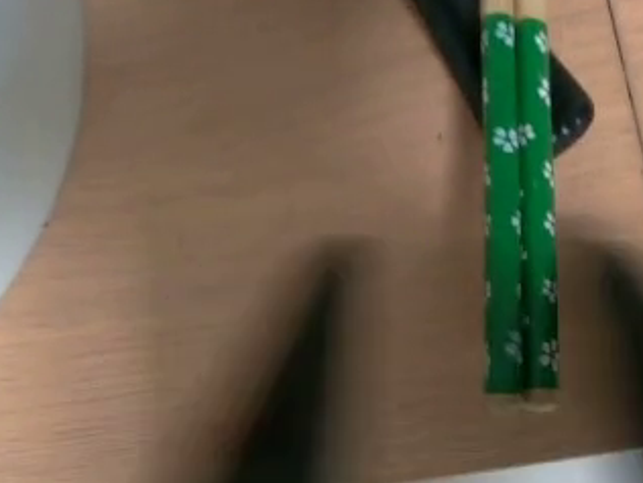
Query: What's farther from the viewpoint: point column 96, row 369 or point column 538, row 176?
a) point column 96, row 369
b) point column 538, row 176
Result: a
Query: How far from the camera would you say the black-handled utensil seen at column 471, row 31 is?
a) 43.1 cm
b) 14.4 cm
c) 24.9 cm
d) 74.6 cm
Result: b
Query: What's the length of the vector from the black-handled utensil seen at column 471, row 31 to point column 27, row 182?
a) 10.1 cm
b) 18.5 cm
Result: a
Query: Which of point column 257, row 115 and point column 633, row 237 is the camera farther from?
a) point column 633, row 237
b) point column 257, row 115
Result: b
Query: Camera distance of point column 27, row 182?
a) 15.5 cm
b) 7.9 cm
Result: a
Query: distance from point column 257, row 115 to point column 247, row 290?
a) 1.5 cm
b) 2.5 cm
c) 4.1 cm
Result: c
Query: What is the Euclidean distance between point column 96, row 369 and point column 538, row 176?
a) 5.9 cm
b) 18.1 cm
c) 31.6 cm
d) 10.3 cm
Result: d
Query: Tell me how far into the scene point column 247, row 290 sits, measured from the camera.
a) 15.0 cm
b) 24.3 cm
c) 9.3 cm
Result: a
